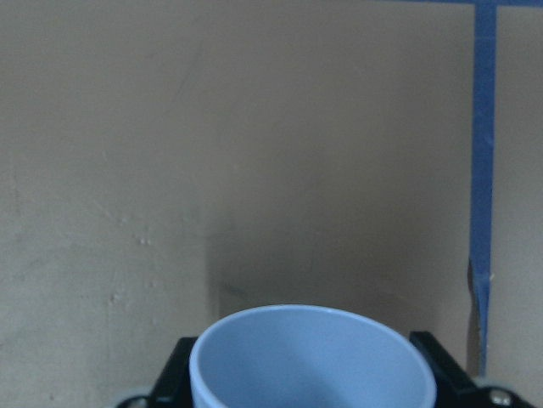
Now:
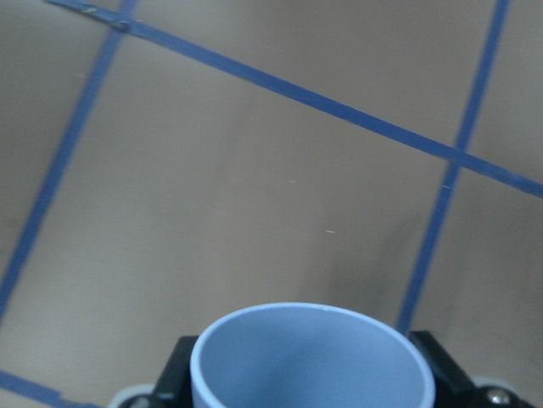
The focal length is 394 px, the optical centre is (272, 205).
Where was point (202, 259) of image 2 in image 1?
out of view
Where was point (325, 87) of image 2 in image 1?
out of view
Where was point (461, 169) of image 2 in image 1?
out of view
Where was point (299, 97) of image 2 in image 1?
out of view
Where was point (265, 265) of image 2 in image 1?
out of view
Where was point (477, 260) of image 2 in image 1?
[38, 144]
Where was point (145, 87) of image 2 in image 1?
out of view
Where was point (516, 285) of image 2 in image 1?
[122, 161]
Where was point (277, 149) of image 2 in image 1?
out of view
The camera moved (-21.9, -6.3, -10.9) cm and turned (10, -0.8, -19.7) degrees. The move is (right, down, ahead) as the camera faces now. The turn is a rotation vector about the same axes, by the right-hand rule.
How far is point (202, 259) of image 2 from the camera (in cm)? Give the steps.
In image 1: out of view, so can't triangulate
Depth: about 25.2 cm
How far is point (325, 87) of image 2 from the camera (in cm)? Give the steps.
In image 1: out of view, so can't triangulate
Depth: about 26.7 cm
